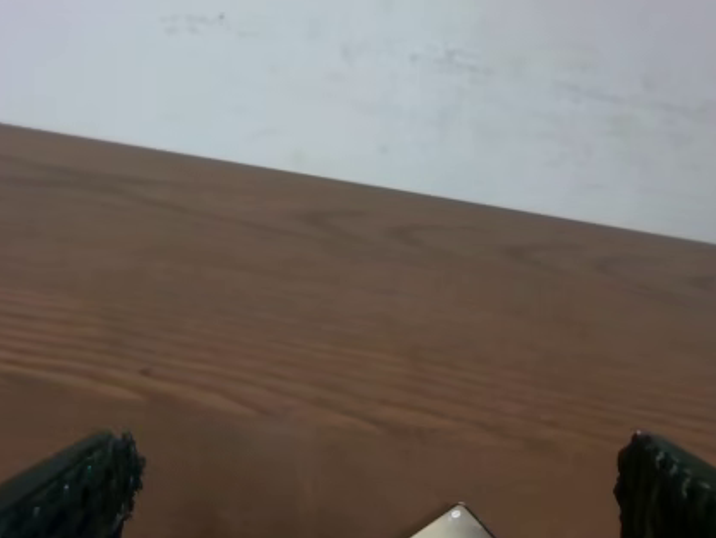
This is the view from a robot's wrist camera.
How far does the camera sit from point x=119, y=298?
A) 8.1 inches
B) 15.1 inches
B
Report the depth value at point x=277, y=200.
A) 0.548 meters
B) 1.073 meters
A
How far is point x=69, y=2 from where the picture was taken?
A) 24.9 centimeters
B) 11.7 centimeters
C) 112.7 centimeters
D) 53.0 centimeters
D
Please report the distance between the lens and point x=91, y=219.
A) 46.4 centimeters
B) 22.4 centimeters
A
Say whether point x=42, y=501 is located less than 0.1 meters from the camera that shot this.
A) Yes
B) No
A
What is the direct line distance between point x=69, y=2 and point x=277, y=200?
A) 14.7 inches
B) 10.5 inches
B
